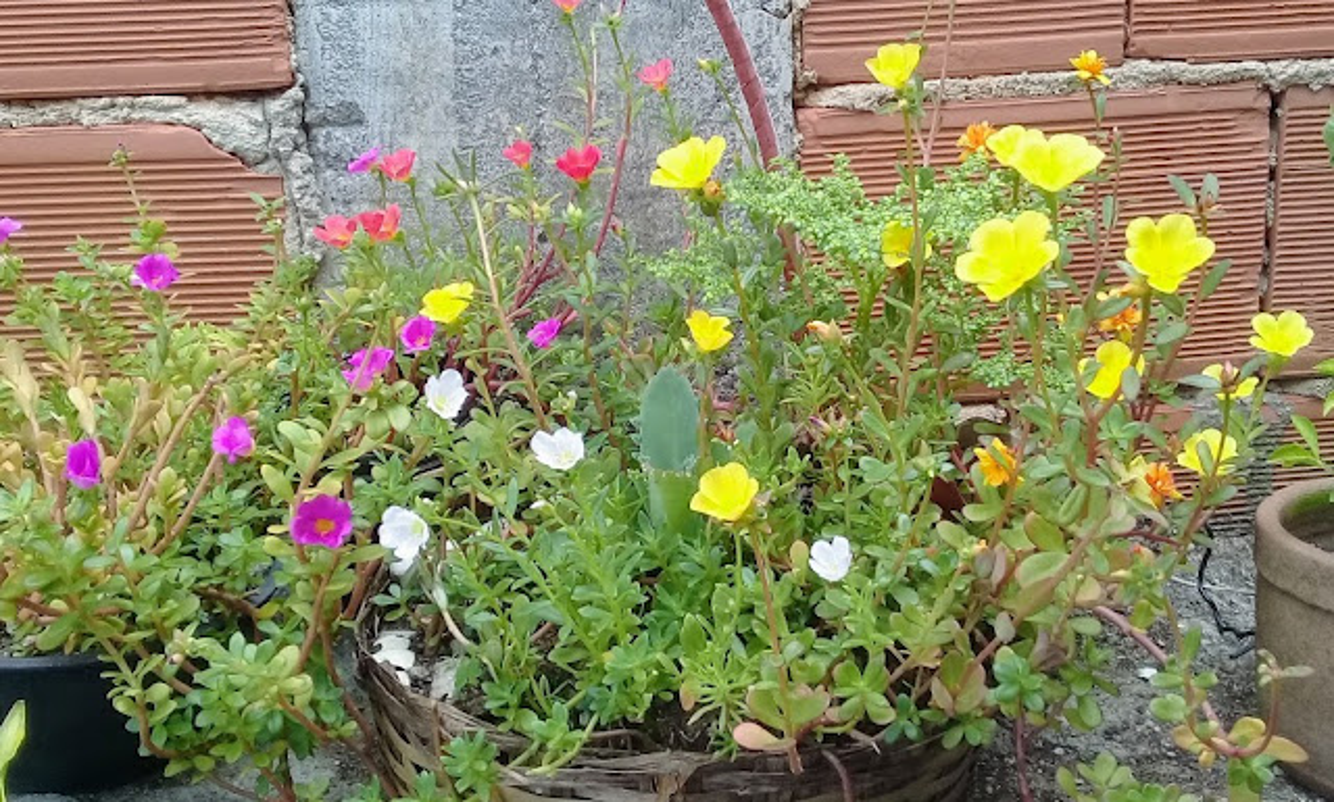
Taking the yellow flower seen at 1007,255 as the closer one, how much farther is the red brick seen at 1141,186? Roughly is fine. About 401 millimetres.
Along the optical axis, what's the offset from pixel 697,550 to pixel 786,53? Roughly is fine. About 257 millimetres.
Is distance camera to pixel 1014,96 smaller than 580 millimetres? Yes or no? No.
Camera distance of pixel 1324,190? Roughly is fine. About 1092 millimetres.
